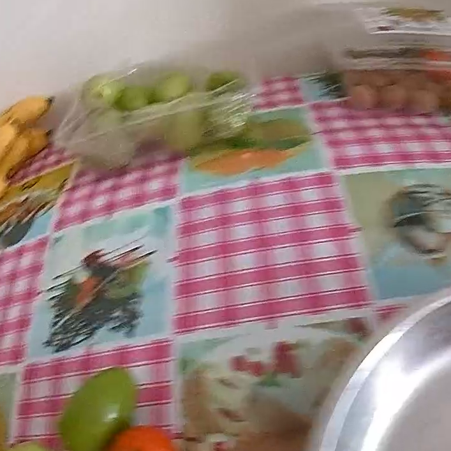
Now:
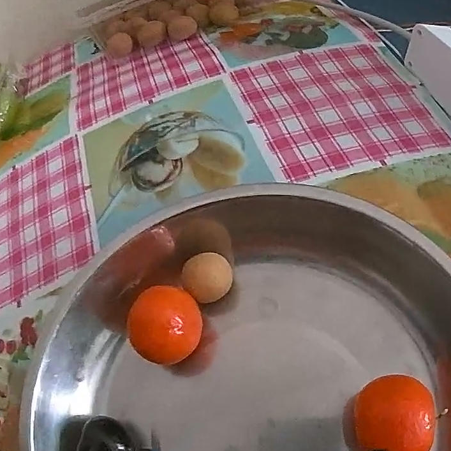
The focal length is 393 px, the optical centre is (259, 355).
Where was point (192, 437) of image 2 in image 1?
out of view
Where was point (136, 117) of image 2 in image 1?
[398, 177]
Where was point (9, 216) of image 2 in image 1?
[252, 228]
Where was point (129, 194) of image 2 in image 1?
[403, 251]
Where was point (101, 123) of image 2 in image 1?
[360, 170]
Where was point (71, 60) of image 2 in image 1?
[298, 94]
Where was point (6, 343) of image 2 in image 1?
[249, 363]
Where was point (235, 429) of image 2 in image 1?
out of view
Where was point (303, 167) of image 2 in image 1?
out of view
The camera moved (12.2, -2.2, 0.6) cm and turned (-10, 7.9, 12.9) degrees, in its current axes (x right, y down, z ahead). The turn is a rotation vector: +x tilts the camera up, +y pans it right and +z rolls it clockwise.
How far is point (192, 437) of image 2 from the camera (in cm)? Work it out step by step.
Match in image 1: out of view, so can't triangulate
Estimated depth ≈ 18.9 cm
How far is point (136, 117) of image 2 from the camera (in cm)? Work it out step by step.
Match in image 1: (398, 177)
Lens distortion: too large to triangulate
Estimated depth ≈ 23.9 cm
